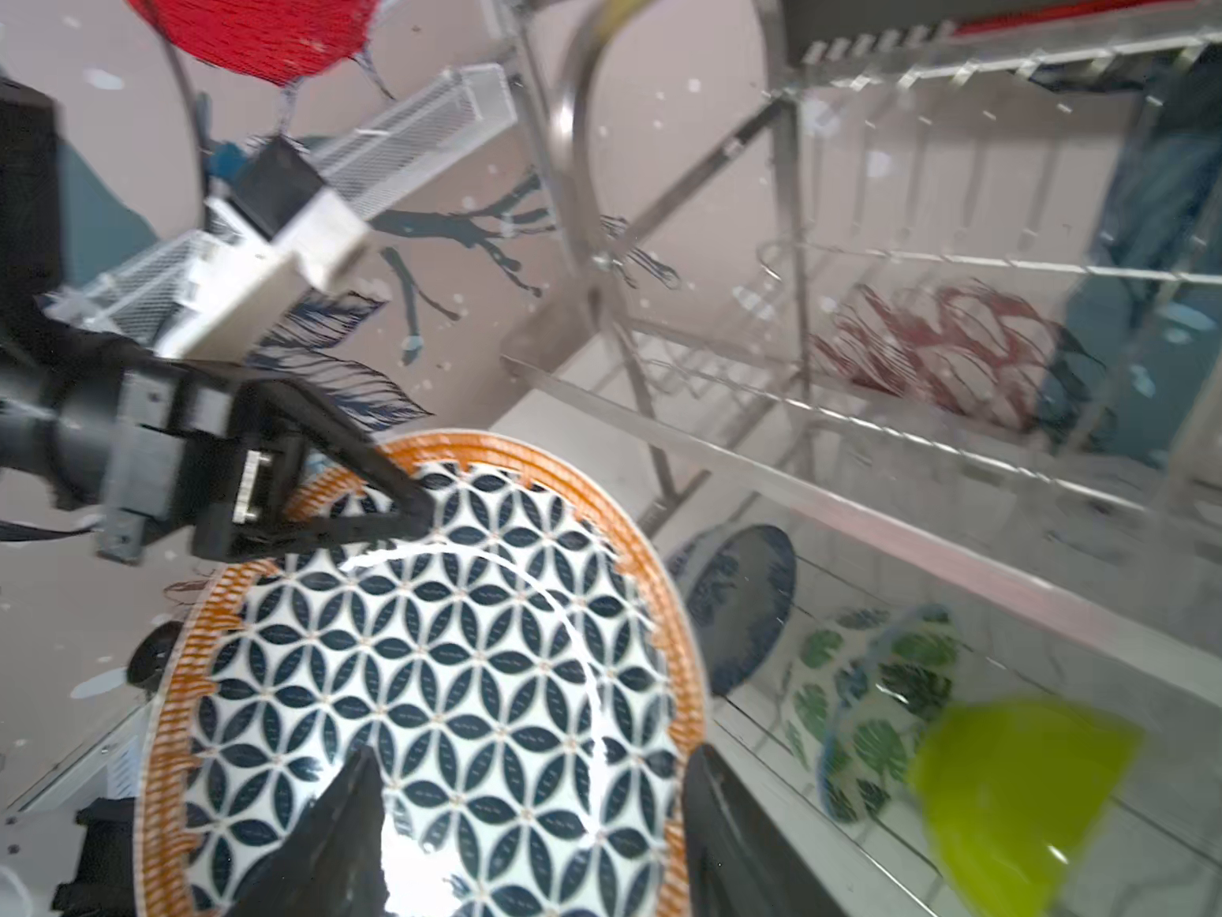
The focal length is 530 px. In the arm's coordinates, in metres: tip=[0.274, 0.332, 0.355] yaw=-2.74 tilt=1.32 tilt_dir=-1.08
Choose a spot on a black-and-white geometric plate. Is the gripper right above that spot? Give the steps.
Black-and-white geometric plate: pixel (435, 672)
Where the gripper would land: (631, 890)
Error right in the image: about -0.067 m
Error up in the image: about 0.068 m
Image right, in the arm's axes = (cos(yaw), sin(yaw)) = (cos(-2.74), sin(-2.74)) = (-0.920, -0.391)
Image up, in the arm's axes = (-sin(yaw), cos(yaw)) = (0.391, -0.920)
Move = error right * image right + error up * image up = -0.067 * (-0.920, -0.391) + 0.068 * (0.391, -0.920) = (0.088, -0.036) m
Goal = tip + move = (0.274, 0.332) + (0.088, -0.036) = (0.362, 0.296) m
Length of the move = sqrt(0.088^2 + (-0.036)^2) = 0.095 m
Lined up (within 0.02 m)? 0.095 >= 0.02, so no
